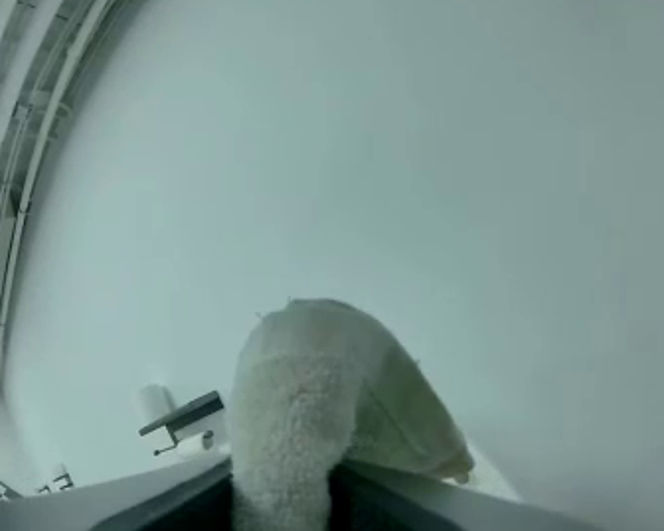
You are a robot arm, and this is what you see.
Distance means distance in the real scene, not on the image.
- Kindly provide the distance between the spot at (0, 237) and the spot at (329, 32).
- 226 cm
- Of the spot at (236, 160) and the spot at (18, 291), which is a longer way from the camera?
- the spot at (18, 291)
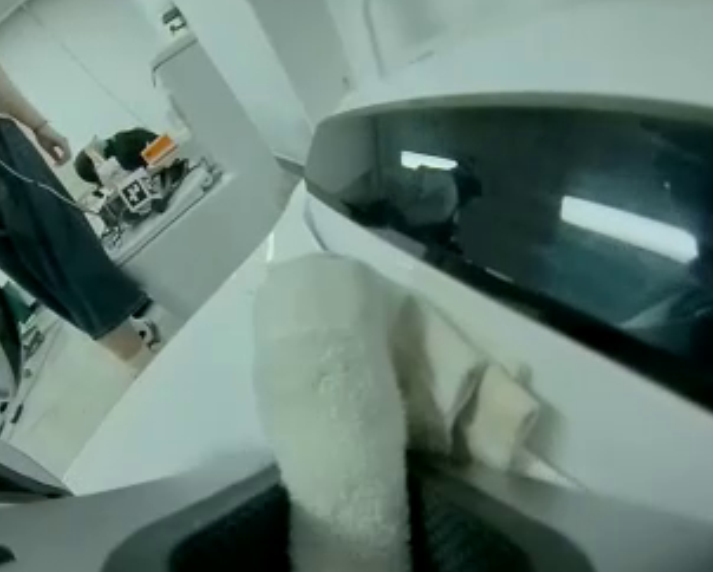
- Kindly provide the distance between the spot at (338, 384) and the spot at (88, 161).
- 183 cm
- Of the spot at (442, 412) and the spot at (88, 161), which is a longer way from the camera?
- the spot at (88, 161)
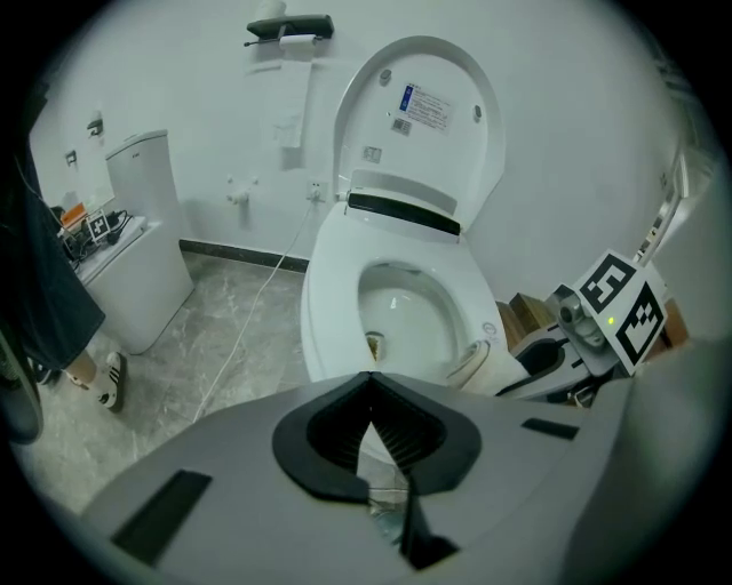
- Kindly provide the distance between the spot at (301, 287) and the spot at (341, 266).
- 61 cm
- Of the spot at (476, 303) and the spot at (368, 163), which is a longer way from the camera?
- the spot at (368, 163)
